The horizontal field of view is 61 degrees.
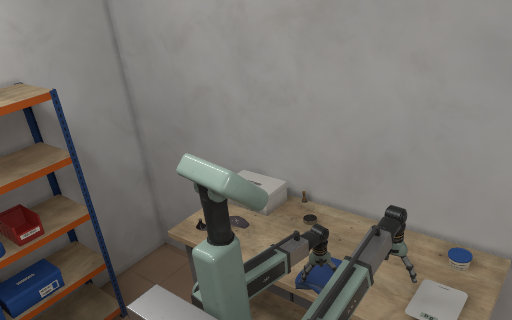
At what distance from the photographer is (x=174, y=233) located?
228.1cm

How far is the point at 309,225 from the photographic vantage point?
2.213 m

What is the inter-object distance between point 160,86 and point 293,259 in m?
1.725

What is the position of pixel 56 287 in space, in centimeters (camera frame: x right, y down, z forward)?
(-117.0, 74.8, 254.4)

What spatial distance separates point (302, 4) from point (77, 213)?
1.751 m

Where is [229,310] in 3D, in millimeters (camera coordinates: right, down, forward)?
(-67, 381, 1098)

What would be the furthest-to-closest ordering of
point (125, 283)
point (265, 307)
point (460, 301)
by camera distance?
point (125, 283)
point (265, 307)
point (460, 301)

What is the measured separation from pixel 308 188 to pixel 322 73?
0.668 metres

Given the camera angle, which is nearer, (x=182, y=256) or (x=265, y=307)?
(x=265, y=307)

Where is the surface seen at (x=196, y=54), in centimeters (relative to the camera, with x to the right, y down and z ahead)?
(-34.7, -61.5, 252.7)

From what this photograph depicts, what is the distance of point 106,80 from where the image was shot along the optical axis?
2966mm

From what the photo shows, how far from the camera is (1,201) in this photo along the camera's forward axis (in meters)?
2.582

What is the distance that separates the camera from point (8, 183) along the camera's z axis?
218.8 cm

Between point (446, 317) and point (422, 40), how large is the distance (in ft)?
3.434

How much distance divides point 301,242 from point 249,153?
1.064 metres

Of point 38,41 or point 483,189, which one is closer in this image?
point 483,189

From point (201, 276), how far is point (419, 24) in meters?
1.275

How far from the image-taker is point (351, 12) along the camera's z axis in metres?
1.833

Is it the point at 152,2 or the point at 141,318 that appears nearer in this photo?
the point at 141,318

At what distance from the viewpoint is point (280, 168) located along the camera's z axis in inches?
97.34

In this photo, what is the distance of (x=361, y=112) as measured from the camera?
1.997 metres

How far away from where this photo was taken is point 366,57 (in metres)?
1.872

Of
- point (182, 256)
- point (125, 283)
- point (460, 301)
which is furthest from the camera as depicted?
point (182, 256)
